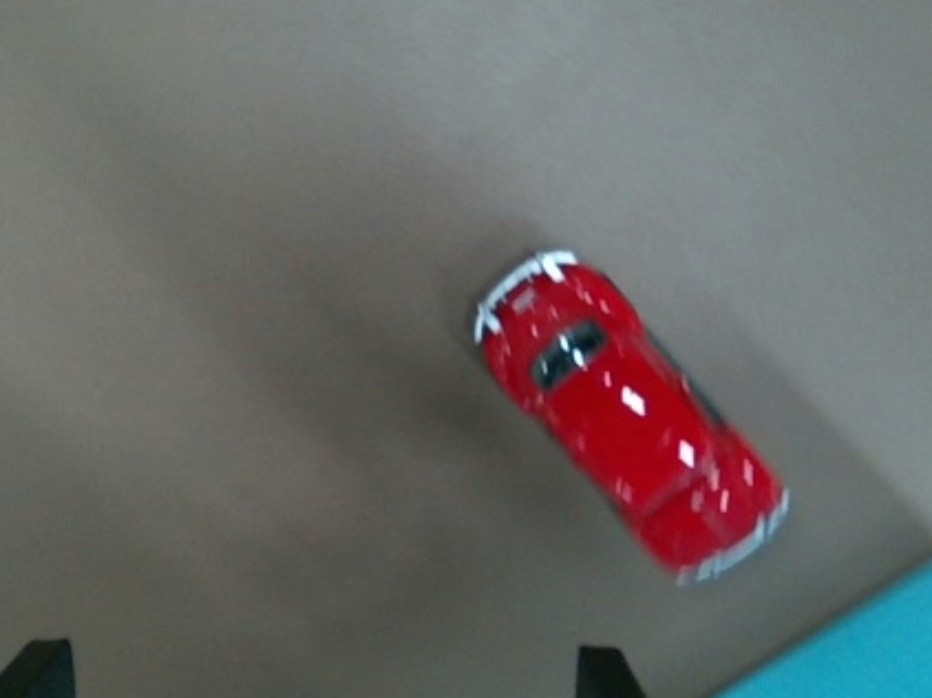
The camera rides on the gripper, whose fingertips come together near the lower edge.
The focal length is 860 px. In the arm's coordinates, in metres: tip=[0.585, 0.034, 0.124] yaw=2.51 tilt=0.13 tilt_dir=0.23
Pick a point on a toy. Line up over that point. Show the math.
Toy: at (626, 414)
Spot straight below the gripper: (385, 459)
Error right in the picture ≈ 0.071 m
Error up in the picture ≈ 0.026 m
Picture right, in the arm's axes = (cos(yaw), sin(yaw)) = (cos(2.51), sin(2.51)) = (-0.807, 0.590)
Picture up, in the arm's axes = (-sin(yaw), cos(yaw)) = (-0.590, -0.807)
Move = error right × picture right + error up × picture up = 0.071 × (-0.807, 0.590) + 0.026 × (-0.590, -0.807) = (-0.073, 0.021) m
Goal = tip + move = (0.585, 0.034) + (-0.073, 0.021) = (0.512, 0.055) m
Distance to move = √((-0.073)² + 0.021²) = 0.076 m
Lined up to begin with (within 0.02 m)? 0.076 ≥ 0.02, so no
